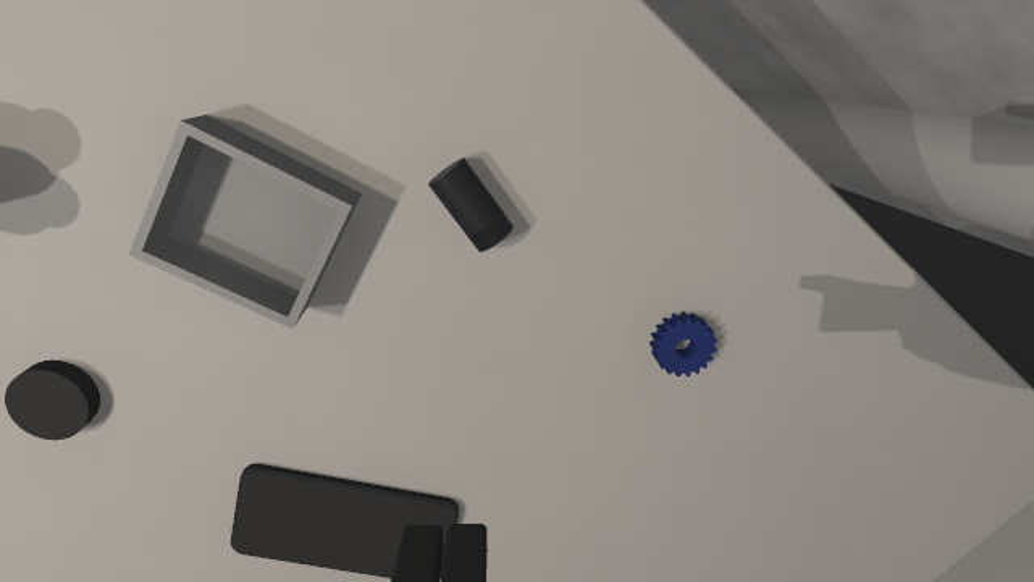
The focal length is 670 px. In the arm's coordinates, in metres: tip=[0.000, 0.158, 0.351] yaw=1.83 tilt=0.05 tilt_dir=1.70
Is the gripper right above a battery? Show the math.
Battery: pixel (470, 206)
Going straight down, the gripper lands at: (464, 216)
Gap right in the picture ≈ 0.004 m
Gap up in the picture ≈ 0.006 m
Picture right, in the arm's axes = (cos(yaw), sin(yaw)) = (cos(1.83), sin(1.83)) = (-0.256, 0.967)
Picture up, in the arm's axes = (-sin(yaw), cos(yaw)) = (-0.967, -0.256)
Move = gap right × picture right + gap up × picture up = 0.004 × (-0.256, 0.967) + 0.006 × (-0.967, -0.256) = (-0.007, 0.002) m
New position = tip + move = (0.000, 0.158) + (-0.007, 0.002) = (-0.007, 0.160) m
Length of the move = √((-0.007)² + 0.002²) = 0.007 m
Lined up (within 0.02 m)? 0.007 < 0.02, so yes
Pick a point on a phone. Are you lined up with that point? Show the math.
Phone: pixel (330, 519)
Going straight down, the gripper lands at: (464, 216)
Gap right in the picture ≈ -0.101 m
Gap up in the picture ≈ -0.216 m
Picture right, in the arm's axes = (cos(yaw), sin(yaw)) = (cos(1.83), sin(1.83)) = (-0.256, 0.967)
Picture up, in the arm's axes = (-sin(yaw), cos(yaw)) = (-0.967, -0.256)
Move = gap right × picture right + gap up × picture up = -0.101 × (-0.256, 0.967) + (-0.216) × (-0.967, -0.256) = (0.235, -0.042) m
New position = tip + move = (0.000, 0.158) + (0.235, -0.042) = (0.235, 0.116) m
Length of the move = √(0.235² + (-0.042)²) = 0.239 m
Lined up (within 0.02 m)? 0.239 ≥ 0.02, so no
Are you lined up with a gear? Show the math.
Gear: pixel (687, 354)
Going straight down, the gripper lands at: (464, 216)
Gap right in the picture ≈ 0.141 m
Gap up in the picture ≈ -0.100 m
Picture right, in the arm's axes = (cos(yaw), sin(yaw)) = (cos(1.83), sin(1.83)) = (-0.256, 0.967)
Picture up, in the arm's axes = (-sin(yaw), cos(yaw)) = (-0.967, -0.256)
Move = gap right × picture right + gap up × picture up = 0.141 × (-0.256, 0.967) + (-0.100) × (-0.967, -0.256) = (0.061, 0.162) m
New position = tip + move = (0.000, 0.158) + (0.061, 0.162) = (0.061, 0.320) m
Length of the move = √(0.061² + 0.162²) = 0.173 m
Lined up (within 0.02 m)? 0.173 ≥ 0.02, so no
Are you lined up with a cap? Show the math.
Cap: pixel (52, 400)
Going straight down, the gripper lands at: (464, 216)
Gap right in the picture ≈ -0.259 m
Gap up in the picture ≈ -0.112 m
Picture right, in the arm's axes = (cos(yaw), sin(yaw)) = (cos(1.83), sin(1.83)) = (-0.256, 0.967)
Picture up, in the arm's axes = (-sin(yaw), cos(yaw)) = (-0.967, -0.256)
Move = gap right × picture right + gap up × picture up = -0.259 × (-0.256, 0.967) + (-0.112) × (-0.967, -0.256) = (0.175, -0.222) m
New position = tip + move = (0.000, 0.158) + (0.175, -0.222) = (0.175, -0.064) m
Length of the move = √(0.175² + (-0.222)²) = 0.283 m
Lined up (within 0.02 m)? 0.283 ≥ 0.02, so no
